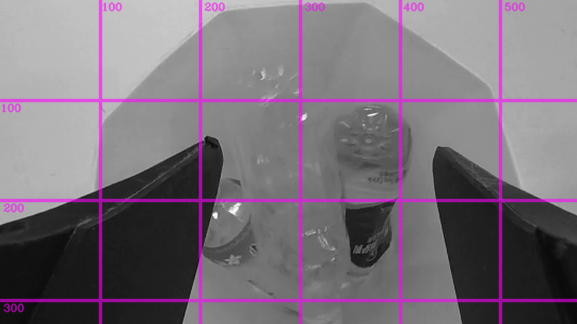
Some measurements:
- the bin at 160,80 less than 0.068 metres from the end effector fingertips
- No
